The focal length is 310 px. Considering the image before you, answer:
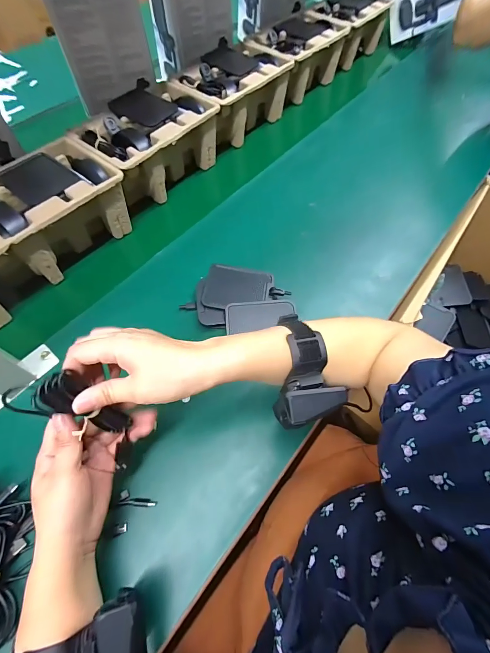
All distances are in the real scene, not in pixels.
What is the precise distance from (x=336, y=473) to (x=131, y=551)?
251 mm

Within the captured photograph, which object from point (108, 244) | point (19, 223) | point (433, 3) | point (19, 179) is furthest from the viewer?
point (433, 3)

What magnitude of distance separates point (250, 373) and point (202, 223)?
384 millimetres

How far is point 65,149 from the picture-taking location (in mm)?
488

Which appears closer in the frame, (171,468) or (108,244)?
(171,468)

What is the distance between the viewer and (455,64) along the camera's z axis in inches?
29.87

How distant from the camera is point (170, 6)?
0.624 m

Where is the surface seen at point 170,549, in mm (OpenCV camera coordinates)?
(-77, 230, 322)

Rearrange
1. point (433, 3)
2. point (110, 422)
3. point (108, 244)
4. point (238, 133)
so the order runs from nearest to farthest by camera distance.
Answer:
point (110, 422)
point (108, 244)
point (238, 133)
point (433, 3)

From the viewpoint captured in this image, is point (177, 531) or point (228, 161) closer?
point (177, 531)

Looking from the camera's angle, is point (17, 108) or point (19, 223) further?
point (17, 108)

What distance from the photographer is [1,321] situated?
0.442 meters

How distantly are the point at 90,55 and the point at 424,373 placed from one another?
73.2 cm

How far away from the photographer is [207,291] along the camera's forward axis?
1.495 ft

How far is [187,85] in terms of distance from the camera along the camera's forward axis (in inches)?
22.95

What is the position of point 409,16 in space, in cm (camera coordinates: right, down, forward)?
(45.4, -85.5, 86.3)

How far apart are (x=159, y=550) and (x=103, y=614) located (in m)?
0.084

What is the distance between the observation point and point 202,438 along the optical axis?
1.242 ft

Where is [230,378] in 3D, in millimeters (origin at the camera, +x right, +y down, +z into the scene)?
(-12, 44, 262)

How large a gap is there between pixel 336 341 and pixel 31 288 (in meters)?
0.478

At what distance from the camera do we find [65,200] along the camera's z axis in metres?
0.425

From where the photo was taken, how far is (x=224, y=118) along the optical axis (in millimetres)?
580
